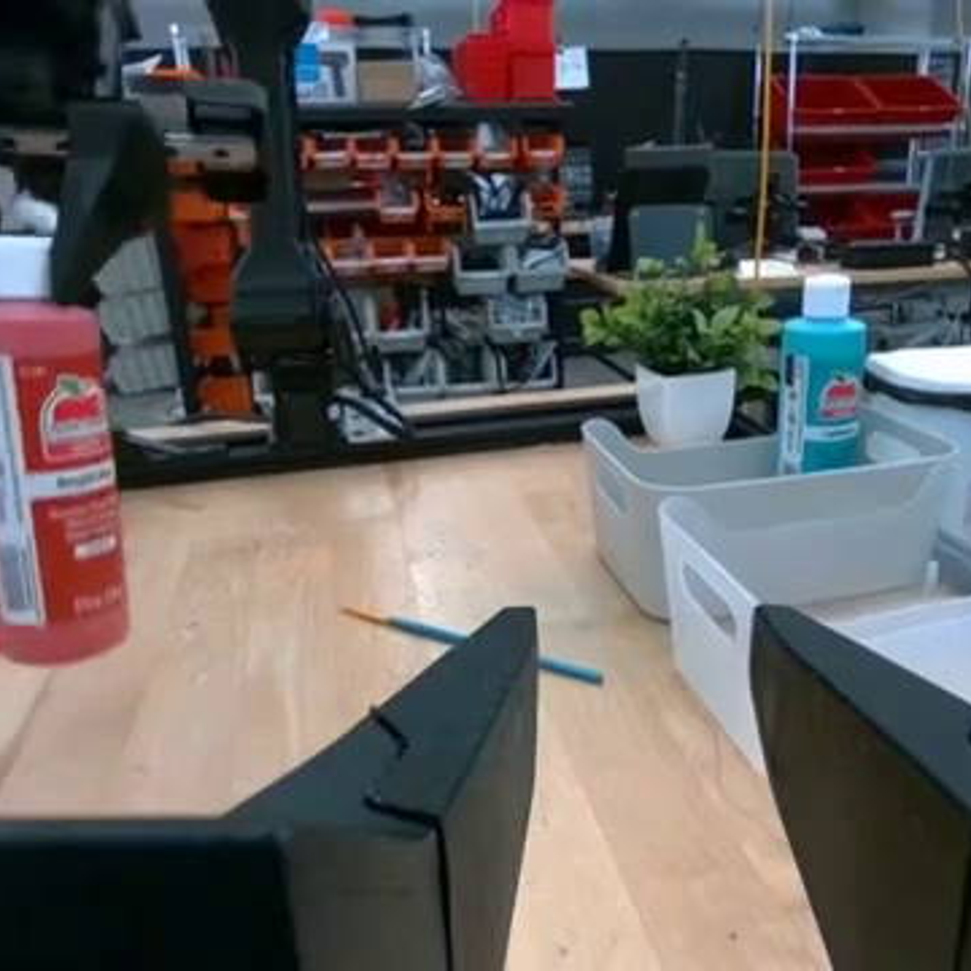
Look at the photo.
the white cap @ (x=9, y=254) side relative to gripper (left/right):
left
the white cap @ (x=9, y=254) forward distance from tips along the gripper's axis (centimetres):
22.5
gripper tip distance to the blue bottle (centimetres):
44.9
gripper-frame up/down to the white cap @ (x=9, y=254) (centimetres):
2.8 up
